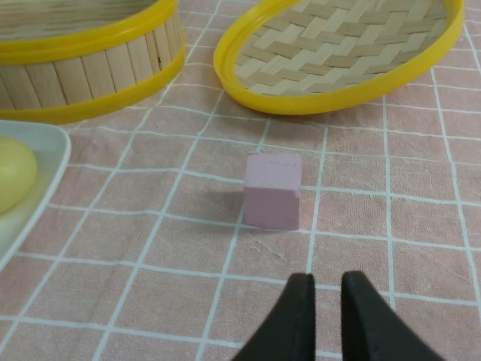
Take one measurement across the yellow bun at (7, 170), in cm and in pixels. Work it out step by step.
Actual span ~ 4.5 cm
Endpoints: (7, 137), (7, 209)
Span in the image = 209 - 137 = 72 px
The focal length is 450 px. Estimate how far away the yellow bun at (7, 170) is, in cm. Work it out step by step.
Depth = focal length * actual span / span in the image = 450 * 4.5 / 72 = 28.1 cm
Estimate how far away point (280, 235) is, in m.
0.290
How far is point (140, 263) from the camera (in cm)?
26.9
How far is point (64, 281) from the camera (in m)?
0.259
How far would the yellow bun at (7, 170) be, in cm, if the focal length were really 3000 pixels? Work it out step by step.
Depth = focal length * actual span / span in the image = 3000 * 4.5 / 72 = 187.5 cm
